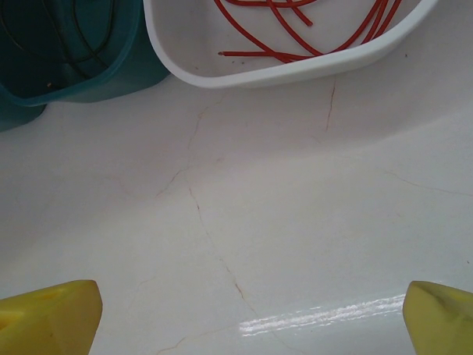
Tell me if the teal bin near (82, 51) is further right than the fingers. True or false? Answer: false
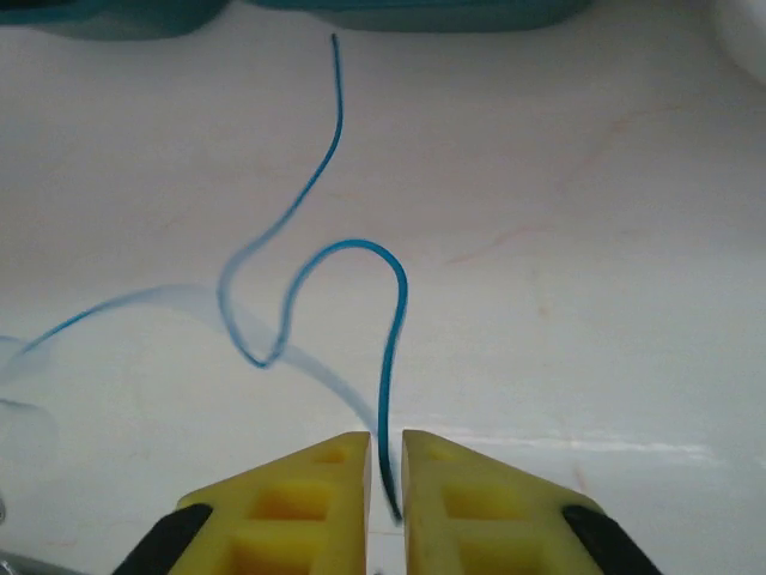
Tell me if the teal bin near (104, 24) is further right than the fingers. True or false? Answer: false
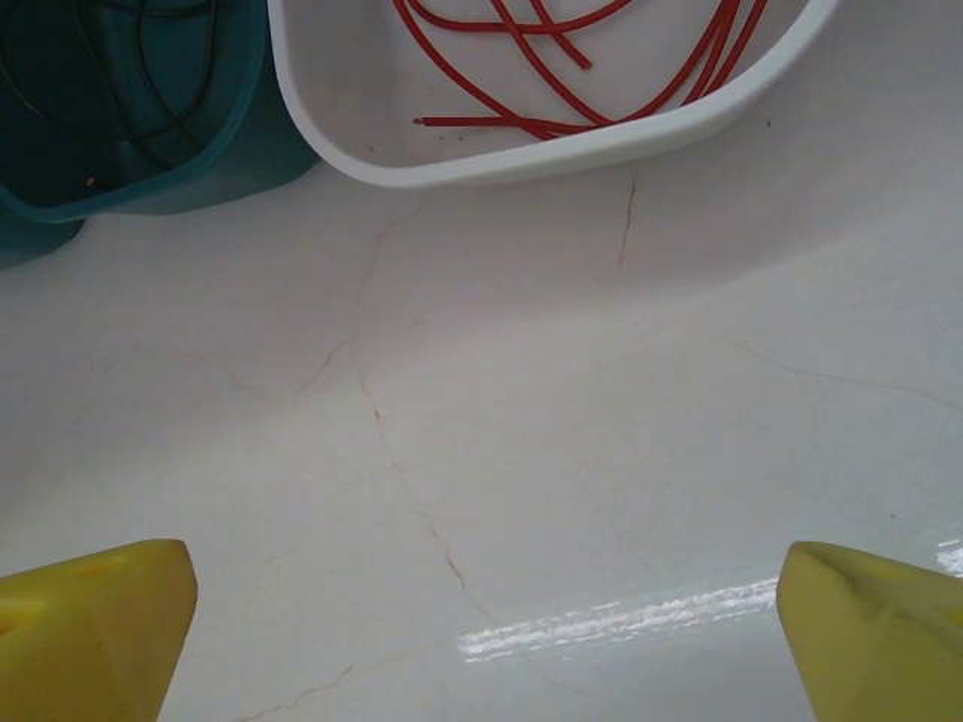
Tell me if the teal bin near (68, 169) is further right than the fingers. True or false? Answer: false
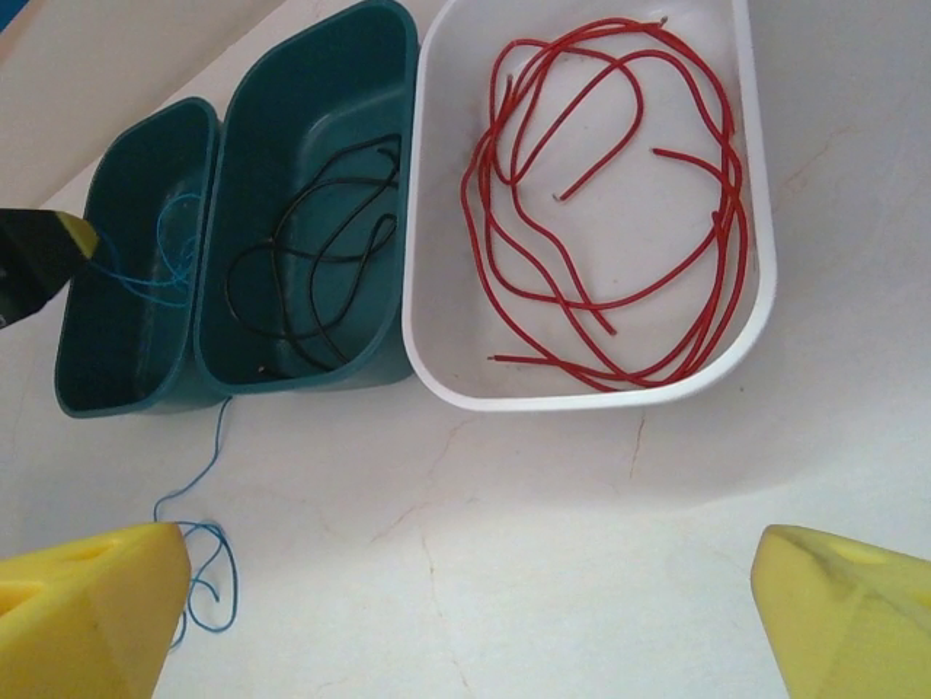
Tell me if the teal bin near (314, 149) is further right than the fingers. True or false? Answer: false
